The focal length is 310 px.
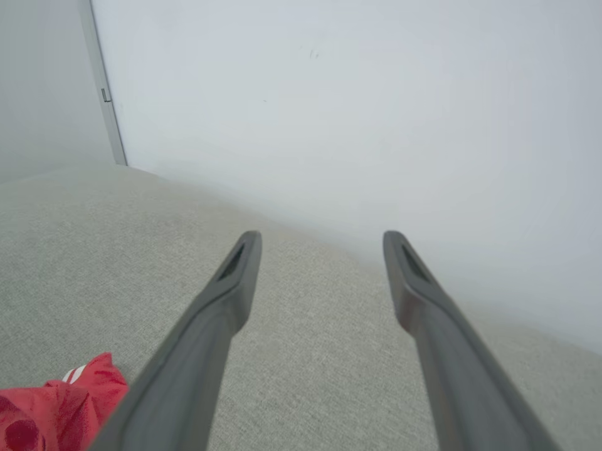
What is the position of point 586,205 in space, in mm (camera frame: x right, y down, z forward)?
(391, -27, 389)

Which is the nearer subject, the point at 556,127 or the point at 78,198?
the point at 556,127

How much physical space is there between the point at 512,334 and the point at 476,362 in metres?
0.354

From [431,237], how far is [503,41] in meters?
0.307

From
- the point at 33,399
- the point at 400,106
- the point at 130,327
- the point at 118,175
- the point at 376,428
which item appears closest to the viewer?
the point at 33,399

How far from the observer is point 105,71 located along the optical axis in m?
0.864

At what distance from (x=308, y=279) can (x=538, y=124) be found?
0.371m

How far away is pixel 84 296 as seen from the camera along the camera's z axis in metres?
0.324

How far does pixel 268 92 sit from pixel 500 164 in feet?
1.417

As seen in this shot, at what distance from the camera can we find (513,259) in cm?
46.7

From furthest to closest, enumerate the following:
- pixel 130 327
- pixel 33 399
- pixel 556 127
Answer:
pixel 556 127
pixel 130 327
pixel 33 399

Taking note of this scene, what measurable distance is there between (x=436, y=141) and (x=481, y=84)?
3.84 inches

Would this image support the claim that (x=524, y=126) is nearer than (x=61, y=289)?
No

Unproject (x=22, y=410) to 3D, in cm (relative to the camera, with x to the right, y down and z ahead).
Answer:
(-15.8, 10.5, 17.2)

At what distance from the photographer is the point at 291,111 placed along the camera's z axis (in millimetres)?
589

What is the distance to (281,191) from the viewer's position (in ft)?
2.229

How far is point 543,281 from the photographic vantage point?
0.454 meters

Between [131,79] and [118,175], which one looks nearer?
[118,175]

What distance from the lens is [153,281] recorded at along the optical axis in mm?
351

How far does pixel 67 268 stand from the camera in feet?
1.180

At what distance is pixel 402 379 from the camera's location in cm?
26.6

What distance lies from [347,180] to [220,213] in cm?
24.0

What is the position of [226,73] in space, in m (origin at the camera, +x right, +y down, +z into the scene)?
(-0.157, -0.318, 0.640)
